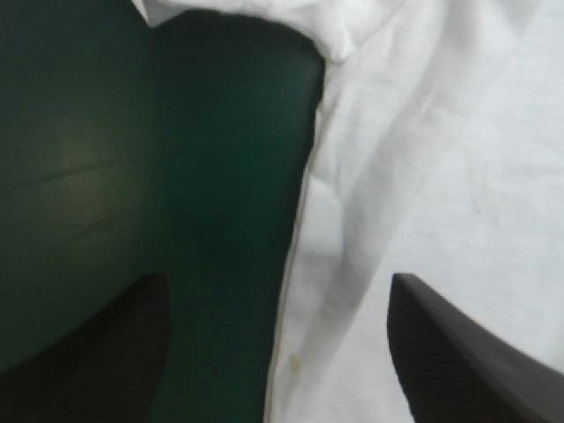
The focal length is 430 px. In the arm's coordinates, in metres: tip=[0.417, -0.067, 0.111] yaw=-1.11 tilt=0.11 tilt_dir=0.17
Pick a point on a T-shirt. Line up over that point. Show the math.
T-shirt: at (440, 176)
Where the gripper would land: (279, 259)
Gap right in the image ≈ 0.054 m
Gap up in the image ≈ 0.027 m
Image right, in the arm's axes = (cos(yaw), sin(yaw)) = (cos(-1.11), sin(-1.11)) = (0.445, -0.896)
Image up, in the arm's axes = (-sin(yaw), cos(yaw)) = (0.896, 0.445)
Move = gap right × image right + gap up × image up = 0.054 × (0.445, -0.896) + 0.027 × (0.896, 0.445) = (0.048, -0.036) m
Target = tip + move = (0.417, -0.067) + (0.048, -0.036) = (0.465, -0.103) m
Distance to move = √(0.048² + (-0.036)²) = 0.060 m
Lined up before moving (within 0.02 m)? 0.060 ≥ 0.02, so no
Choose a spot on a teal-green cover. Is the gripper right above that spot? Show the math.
Teal-green cover: at (133, 176)
Where the gripper would land: (279, 259)
Gap right in the image ≈ -0.047 m
Gap up in the image ≈ 0.030 m
Image right, in the arm's axes = (cos(yaw), sin(yaw)) = (cos(-1.11), sin(-1.11)) = (0.445, -0.896)
Image up, in the arm's axes = (-sin(yaw), cos(yaw)) = (0.896, 0.445)
Move = gap right × image right + gap up × image up = -0.047 × (0.445, -0.896) + 0.030 × (0.896, 0.445) = (0.006, 0.055) m
Target = tip + move = (0.417, -0.067) + (0.006, 0.055) = (0.423, -0.012) m
Distance to move = √(0.006² + 0.055²) = 0.055 m
Lined up (within 0.02 m)? 0.055 ≥ 0.02, so no
